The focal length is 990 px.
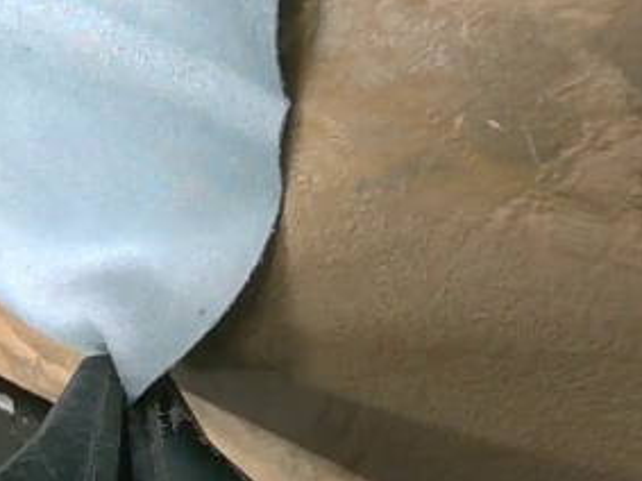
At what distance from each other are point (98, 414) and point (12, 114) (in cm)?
4.3

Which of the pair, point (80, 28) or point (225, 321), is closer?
point (80, 28)

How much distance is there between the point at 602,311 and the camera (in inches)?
3.78

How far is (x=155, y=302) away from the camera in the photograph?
0.428ft

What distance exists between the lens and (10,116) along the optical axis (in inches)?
5.04

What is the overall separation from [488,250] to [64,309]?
7.2 cm

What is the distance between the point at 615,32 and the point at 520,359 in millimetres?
39

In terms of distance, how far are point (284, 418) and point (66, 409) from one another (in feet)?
0.117

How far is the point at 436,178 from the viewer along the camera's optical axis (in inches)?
3.82

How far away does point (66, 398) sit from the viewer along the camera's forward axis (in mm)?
119

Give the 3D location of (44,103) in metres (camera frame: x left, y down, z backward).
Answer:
(0.035, -0.017, -0.122)

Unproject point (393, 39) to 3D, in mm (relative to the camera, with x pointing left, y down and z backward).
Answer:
(-6, -18, -90)

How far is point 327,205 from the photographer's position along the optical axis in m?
0.108

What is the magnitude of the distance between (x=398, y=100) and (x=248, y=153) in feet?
0.065

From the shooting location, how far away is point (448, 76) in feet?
0.292

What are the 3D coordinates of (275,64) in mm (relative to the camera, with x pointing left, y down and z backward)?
(5, -17, -96)

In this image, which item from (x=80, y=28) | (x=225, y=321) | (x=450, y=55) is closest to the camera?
(x=450, y=55)

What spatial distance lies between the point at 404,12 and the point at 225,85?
0.022m

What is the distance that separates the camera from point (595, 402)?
0.104 metres

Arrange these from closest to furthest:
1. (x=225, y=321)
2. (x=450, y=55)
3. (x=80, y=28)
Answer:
(x=450, y=55), (x=80, y=28), (x=225, y=321)

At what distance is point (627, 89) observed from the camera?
0.081m
